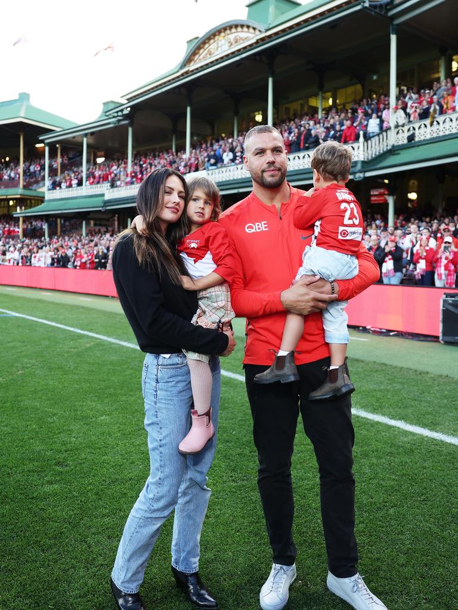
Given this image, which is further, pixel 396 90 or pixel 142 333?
pixel 396 90

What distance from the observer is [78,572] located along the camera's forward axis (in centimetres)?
305

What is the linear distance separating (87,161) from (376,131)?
26.9 meters

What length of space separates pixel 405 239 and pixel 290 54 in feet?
38.5

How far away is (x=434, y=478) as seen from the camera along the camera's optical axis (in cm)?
425

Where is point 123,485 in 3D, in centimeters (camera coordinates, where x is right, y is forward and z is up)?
(-79, 418, -135)

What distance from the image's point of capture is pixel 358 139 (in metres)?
18.7

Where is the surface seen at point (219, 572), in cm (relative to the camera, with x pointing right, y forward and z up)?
(-5, 308, -147)

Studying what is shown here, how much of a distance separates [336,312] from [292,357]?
38cm

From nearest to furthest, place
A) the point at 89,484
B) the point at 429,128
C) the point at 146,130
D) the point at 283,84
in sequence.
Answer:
1. the point at 89,484
2. the point at 429,128
3. the point at 283,84
4. the point at 146,130

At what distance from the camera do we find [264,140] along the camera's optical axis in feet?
9.46

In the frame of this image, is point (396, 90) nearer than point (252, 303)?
No

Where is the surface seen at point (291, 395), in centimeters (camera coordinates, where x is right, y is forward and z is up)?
(32, 291, -47)

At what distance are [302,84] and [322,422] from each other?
25.3 metres

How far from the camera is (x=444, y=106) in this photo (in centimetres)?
1645

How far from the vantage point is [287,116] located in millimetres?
27391

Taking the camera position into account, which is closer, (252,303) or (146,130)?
(252,303)

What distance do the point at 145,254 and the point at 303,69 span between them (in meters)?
23.6

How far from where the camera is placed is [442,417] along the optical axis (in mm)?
5773

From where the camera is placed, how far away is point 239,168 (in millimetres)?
22438

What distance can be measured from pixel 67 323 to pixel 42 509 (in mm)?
9312

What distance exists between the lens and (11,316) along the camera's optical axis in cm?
1377

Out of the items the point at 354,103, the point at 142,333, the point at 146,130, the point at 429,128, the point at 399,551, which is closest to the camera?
the point at 142,333
